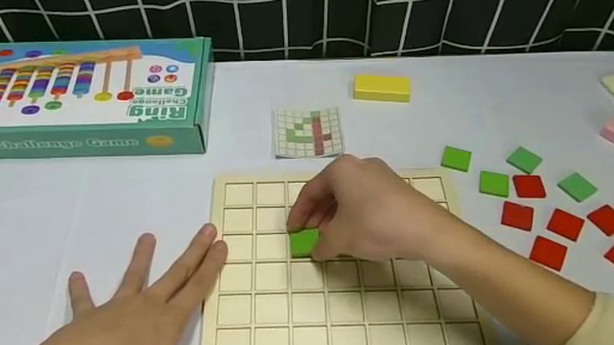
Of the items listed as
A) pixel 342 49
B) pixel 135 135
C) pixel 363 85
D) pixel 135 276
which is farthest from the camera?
pixel 342 49

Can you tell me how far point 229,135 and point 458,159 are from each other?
0.228 meters

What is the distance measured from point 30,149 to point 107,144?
0.245 ft

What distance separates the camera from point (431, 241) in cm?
37.7

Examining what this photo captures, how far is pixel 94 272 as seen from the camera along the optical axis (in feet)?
1.588

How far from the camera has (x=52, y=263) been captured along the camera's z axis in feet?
1.601

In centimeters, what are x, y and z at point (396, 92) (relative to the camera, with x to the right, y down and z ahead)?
(9.6, -9.6, 60.6)

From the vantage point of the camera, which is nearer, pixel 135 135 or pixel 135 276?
pixel 135 276

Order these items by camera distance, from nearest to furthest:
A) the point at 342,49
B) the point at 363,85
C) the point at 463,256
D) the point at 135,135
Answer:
1. the point at 463,256
2. the point at 135,135
3. the point at 363,85
4. the point at 342,49

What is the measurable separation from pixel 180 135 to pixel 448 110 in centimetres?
27.6

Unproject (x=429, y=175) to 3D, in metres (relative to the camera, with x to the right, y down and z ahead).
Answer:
(0.115, 0.002, 0.543)

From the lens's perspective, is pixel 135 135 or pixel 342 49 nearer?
pixel 135 135

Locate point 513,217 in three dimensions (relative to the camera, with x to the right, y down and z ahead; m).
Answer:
(0.182, 0.043, 0.520)

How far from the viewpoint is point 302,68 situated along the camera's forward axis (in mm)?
653

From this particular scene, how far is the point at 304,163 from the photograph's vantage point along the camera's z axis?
21.82 inches

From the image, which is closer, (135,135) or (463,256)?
(463,256)

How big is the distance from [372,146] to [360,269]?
0.142m

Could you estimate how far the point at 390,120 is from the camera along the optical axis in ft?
1.927

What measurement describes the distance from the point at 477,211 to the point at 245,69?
30.7 centimetres

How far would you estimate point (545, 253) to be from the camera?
0.499 meters

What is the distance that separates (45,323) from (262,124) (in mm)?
275

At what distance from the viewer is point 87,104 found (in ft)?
1.765

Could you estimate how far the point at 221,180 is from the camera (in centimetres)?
54.1
